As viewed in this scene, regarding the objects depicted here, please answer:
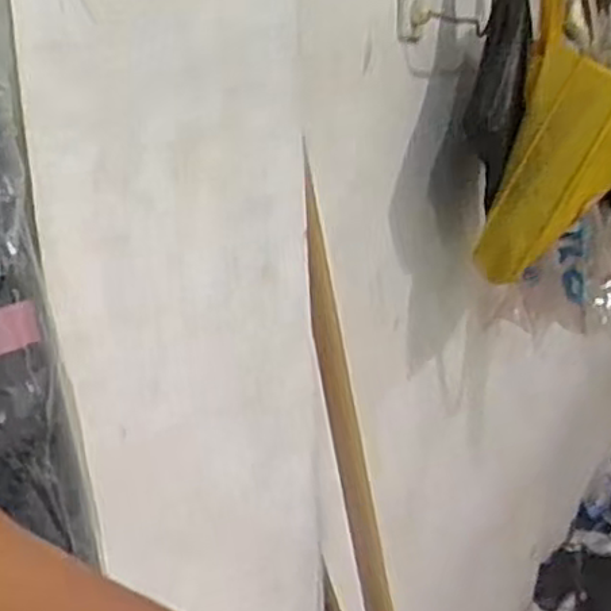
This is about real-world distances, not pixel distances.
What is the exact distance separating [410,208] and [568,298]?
0.337 metres

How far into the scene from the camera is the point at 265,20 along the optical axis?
2.871ft

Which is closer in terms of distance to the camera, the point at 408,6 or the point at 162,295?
the point at 162,295

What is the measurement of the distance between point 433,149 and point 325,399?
1.995ft

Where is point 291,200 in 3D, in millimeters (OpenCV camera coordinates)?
(-16, -117, 979)

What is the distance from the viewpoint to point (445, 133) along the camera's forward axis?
5.189 feet

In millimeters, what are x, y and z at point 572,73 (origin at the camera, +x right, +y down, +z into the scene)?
(402, -349, 1302)

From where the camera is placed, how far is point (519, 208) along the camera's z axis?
4.534ft

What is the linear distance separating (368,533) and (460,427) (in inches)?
26.30

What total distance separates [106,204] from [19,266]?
14.5 cm

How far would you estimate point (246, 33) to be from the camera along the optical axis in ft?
2.778

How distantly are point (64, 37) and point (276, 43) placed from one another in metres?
0.275

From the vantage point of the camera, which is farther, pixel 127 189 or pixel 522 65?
pixel 522 65

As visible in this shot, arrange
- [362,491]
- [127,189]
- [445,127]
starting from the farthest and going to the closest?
[445,127]
[362,491]
[127,189]

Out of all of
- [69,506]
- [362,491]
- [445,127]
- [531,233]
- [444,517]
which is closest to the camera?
[69,506]

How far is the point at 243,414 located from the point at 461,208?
777mm

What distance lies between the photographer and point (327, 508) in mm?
1140

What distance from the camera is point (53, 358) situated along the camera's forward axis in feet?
2.087

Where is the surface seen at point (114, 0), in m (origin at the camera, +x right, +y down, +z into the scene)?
(-0.157, -0.250, 0.716)

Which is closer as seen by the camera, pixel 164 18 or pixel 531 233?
pixel 164 18

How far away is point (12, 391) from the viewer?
61.0 centimetres

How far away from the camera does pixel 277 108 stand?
0.918 metres

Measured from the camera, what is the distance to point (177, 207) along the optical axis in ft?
2.686
